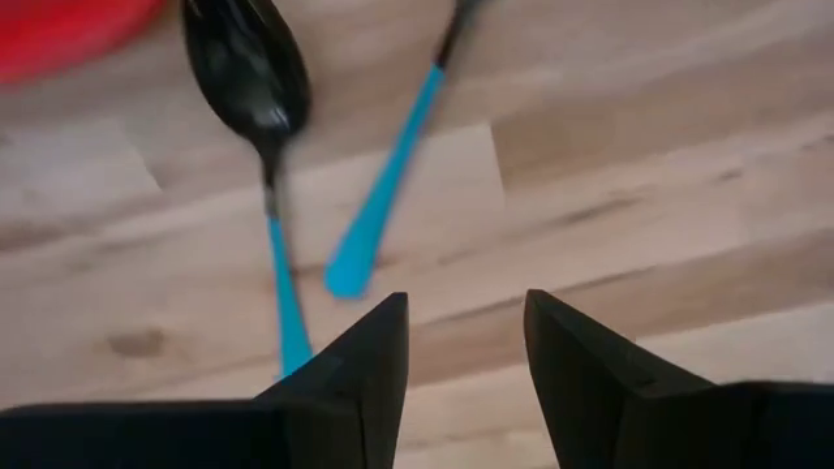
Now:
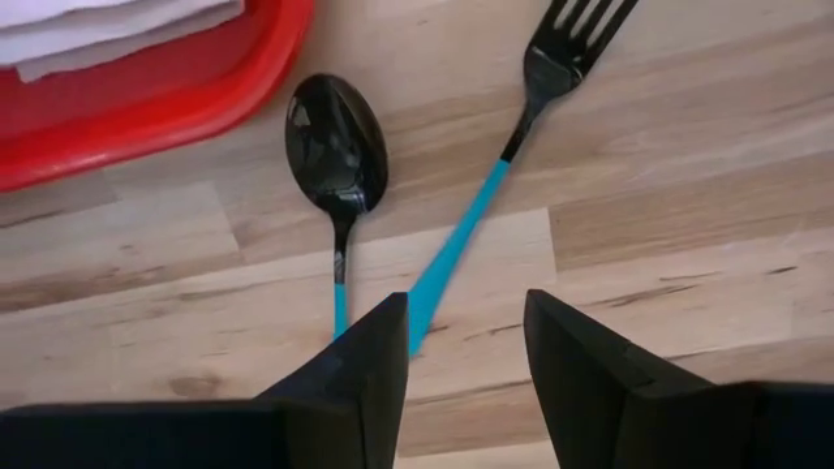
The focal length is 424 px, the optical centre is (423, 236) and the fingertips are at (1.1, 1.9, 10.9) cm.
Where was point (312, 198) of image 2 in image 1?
[230, 124]
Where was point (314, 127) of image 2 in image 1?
[211, 23]
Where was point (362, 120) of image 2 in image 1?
[271, 22]
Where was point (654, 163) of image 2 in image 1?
[598, 65]
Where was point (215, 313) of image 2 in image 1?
[146, 263]
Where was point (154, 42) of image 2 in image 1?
out of view
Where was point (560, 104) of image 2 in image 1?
out of view
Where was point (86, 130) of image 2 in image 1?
out of view
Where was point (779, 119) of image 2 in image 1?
[726, 7]
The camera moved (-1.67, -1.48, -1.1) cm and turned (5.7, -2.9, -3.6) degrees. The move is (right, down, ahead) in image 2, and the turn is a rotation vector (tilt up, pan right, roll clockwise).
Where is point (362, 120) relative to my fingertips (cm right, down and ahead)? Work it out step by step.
Same point in image 1: (271, 22)
Lens distortion: small
Without the rotation = (271, 22) rotated by (-5.7, 2.9, 3.6) degrees = (312, 68)
Shift in y = 68 - 120 = -52 px
Pixels from centre = 68 - 236 = -168 px
Depth = (focal length × move down - pixels from centre × move ahead) / shift = (424 × (-1.48) - (-168) × (-1.1)) / (-52) = (-627.52 - 184.8) / (-52) = -812.32 / (-52) = 15.6 cm
Right of the camera = (x - centre x) × depth / focal length = (362 - 423) × 15.6 / 424 = -2.2 cm
Down from the camera = (y - centre y) × depth / focal length = (120 - 236) × 15.6 / 424 = -4.3 cm
From the fingertips = (right, down, depth) - fingertips = (-2.2, -4.3, 15.6) - (1.1, 1.9, 10.9) = (-3.3, -6.2, 4.7) cm
Would the fingertips close on that exact spot? no
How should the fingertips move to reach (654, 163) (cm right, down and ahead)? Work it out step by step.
Same point in image 1: (598, 65)
Lens distortion: small
Without the rotation = (598, 65) rotated by (-5.7, 2.9, 3.6) degrees = (626, 121)
Shift in y = 121 - 163 = -42 px
Pixels from centre = 121 - 236 = -115 px
Depth = (focal length × move down - pixels from centre × move ahead) / shift = (424 × (-1.48) - (-115) × (-1.1)) / (-42) = (-627.52 - 126.5) / (-42) = -754.02 / (-42) = 18.0 cm
Right of the camera = (x - centre x) × depth / focal length = (654 - 423) × 18.0 / 424 = 9.8 cm
Down from the camera = (y - centre y) × depth / focal length = (163 - 236) × 18.0 / 424 = -3.1 cm
From the fingertips = (right, down, depth) - fingertips = (9.8, -3.1, 18.0) - (1.1, 1.9, 10.9) = (8.7, -5.0, 7.1) cm
Would the fingertips close on that exact spot? no
